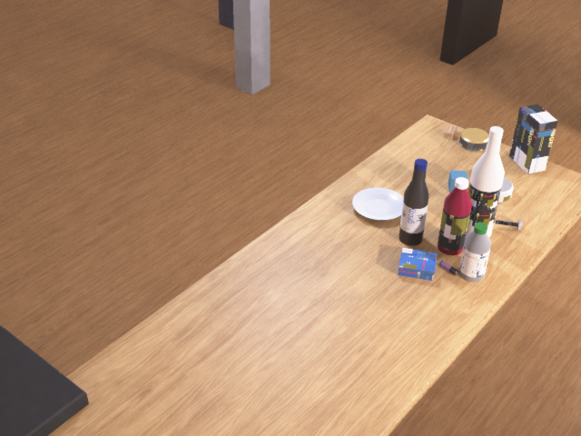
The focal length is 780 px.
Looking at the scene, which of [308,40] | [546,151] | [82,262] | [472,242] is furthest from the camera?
[308,40]

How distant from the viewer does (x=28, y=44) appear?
4.783 meters

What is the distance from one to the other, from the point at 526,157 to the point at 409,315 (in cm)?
71.0

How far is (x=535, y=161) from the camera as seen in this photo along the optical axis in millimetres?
2187

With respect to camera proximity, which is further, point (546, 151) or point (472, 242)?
point (546, 151)

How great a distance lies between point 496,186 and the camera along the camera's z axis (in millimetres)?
1873

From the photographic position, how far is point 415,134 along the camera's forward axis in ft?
7.768

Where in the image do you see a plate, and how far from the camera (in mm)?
[379,203], 2080 mm

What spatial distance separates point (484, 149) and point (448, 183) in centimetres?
21.6

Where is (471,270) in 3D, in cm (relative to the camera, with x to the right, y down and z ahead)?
(42.3, 12.2, 182.5)

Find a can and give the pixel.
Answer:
(474, 139)

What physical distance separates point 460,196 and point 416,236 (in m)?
0.165

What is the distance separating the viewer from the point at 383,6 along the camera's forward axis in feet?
17.412

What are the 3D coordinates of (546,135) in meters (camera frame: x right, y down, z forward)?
(0.704, -0.226, 2.144)

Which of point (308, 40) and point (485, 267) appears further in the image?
point (308, 40)

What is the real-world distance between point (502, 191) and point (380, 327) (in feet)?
1.963

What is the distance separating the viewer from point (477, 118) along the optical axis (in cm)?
413.7

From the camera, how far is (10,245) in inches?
128.39

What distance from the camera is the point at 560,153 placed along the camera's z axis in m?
3.880
